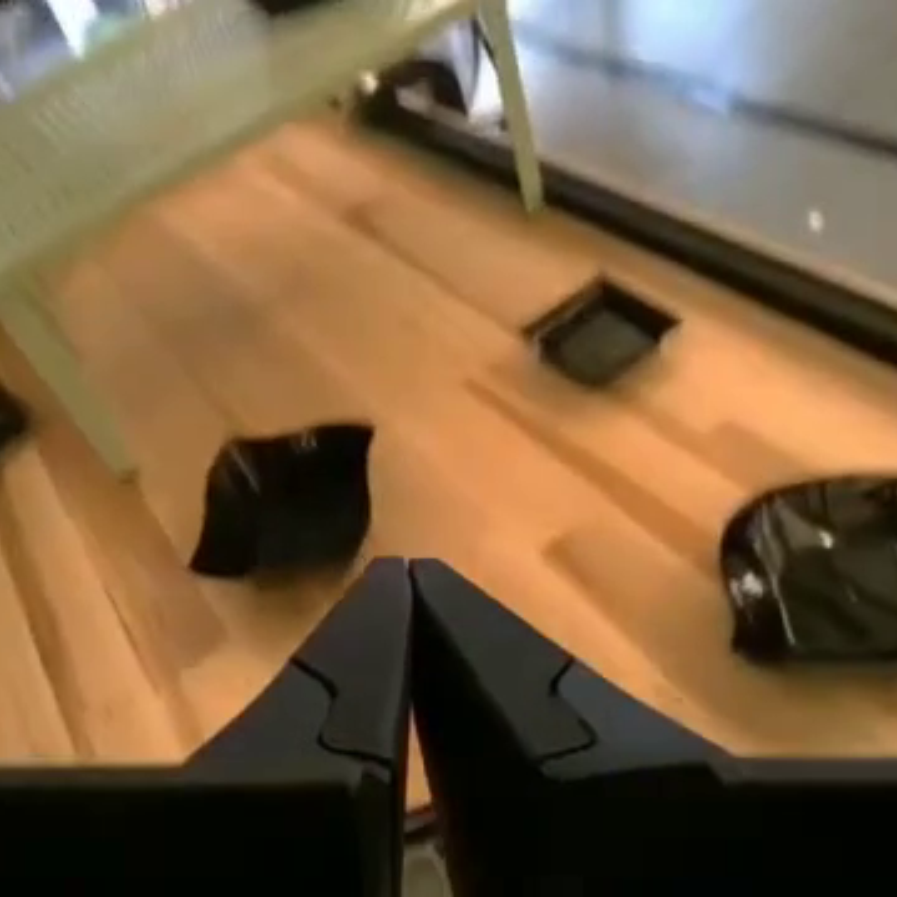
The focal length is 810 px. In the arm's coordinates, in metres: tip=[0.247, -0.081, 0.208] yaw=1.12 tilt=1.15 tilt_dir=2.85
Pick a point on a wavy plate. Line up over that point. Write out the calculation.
Wavy plate: at (285, 499)
Spot straight below the gripper: below the picture
Error right in the picture ~ -0.113 m
Error up in the picture ~ 0.203 m
Picture right, in the arm's axes = (cos(yaw), sin(yaw)) = (cos(1.12), sin(1.12)) = (0.436, 0.900)
Picture up, in the arm's axes = (-sin(yaw), cos(yaw)) = (-0.900, 0.436)
Move = error right * picture right + error up * picture up = -0.113 * (0.436, 0.900) + 0.203 * (-0.900, 0.436) = (-0.232, -0.013) m
Goal = tip + move = (0.247, -0.081) + (-0.232, -0.013) = (0.015, -0.094) m
Length of the move = sqrt((-0.232)**2 + (-0.013)**2) = 0.232 m
Lined up before moving (within 0.02 m)? 0.232 >= 0.02, so no
